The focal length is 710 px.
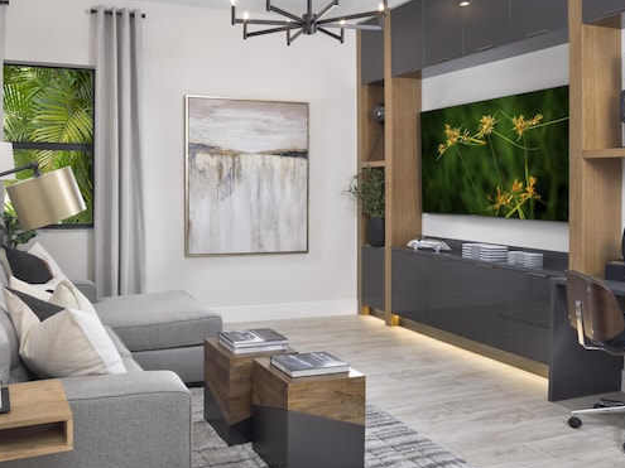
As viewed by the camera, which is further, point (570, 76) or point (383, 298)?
point (383, 298)

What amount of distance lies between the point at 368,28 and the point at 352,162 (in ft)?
9.76

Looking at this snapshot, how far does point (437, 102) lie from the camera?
6160 millimetres

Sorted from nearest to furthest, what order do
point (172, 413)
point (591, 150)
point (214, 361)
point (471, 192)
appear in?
point (172, 413) → point (214, 361) → point (591, 150) → point (471, 192)

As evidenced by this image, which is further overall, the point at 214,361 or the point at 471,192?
the point at 471,192

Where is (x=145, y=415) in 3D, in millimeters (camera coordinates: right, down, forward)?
(-554, 604, 2388)

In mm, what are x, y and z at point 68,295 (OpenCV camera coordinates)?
(-1108, 281, 3266)

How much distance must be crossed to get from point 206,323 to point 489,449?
186cm

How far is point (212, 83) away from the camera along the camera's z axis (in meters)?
6.41

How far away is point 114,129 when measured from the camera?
5944 mm

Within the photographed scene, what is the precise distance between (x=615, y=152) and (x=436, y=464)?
2031 millimetres

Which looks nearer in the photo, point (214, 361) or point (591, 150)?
point (214, 361)

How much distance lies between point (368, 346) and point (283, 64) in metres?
2.77

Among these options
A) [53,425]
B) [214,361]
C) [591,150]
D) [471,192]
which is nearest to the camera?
[53,425]

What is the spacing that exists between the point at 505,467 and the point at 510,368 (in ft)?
5.87

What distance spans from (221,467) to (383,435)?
85 centimetres

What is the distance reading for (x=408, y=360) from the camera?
16.8ft

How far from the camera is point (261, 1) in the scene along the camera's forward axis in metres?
6.15

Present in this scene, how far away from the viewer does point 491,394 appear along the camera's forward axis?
4.27 meters

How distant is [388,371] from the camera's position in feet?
15.8

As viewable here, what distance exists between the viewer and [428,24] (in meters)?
5.62

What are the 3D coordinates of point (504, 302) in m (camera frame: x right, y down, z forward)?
(1.30, 0.46, 4.81)

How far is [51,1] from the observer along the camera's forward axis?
5.87m
